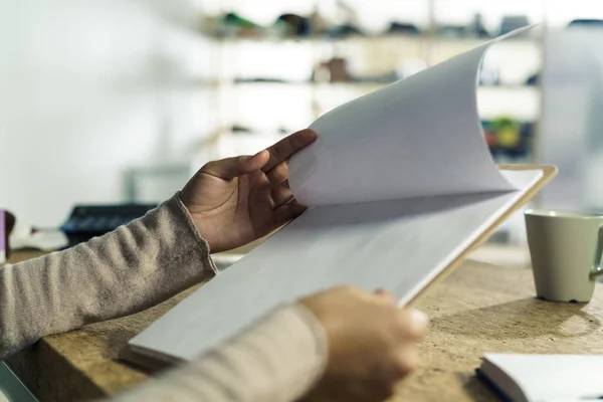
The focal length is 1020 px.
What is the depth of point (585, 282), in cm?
90.5
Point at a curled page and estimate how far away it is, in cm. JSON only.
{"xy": [402, 142], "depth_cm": 75.6}
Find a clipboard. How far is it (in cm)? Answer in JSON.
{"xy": [305, 279], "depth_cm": 71.8}
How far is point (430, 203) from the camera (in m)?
0.741
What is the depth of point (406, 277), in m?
0.673
